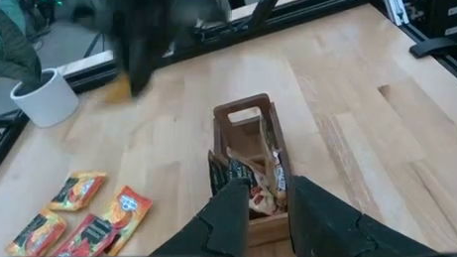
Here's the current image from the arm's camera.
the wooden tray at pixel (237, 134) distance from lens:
401mm
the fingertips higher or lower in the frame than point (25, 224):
Higher
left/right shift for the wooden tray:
Left by 8mm
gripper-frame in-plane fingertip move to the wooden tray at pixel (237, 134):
Left by 8mm; down by 89mm
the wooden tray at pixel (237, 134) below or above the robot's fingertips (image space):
Above
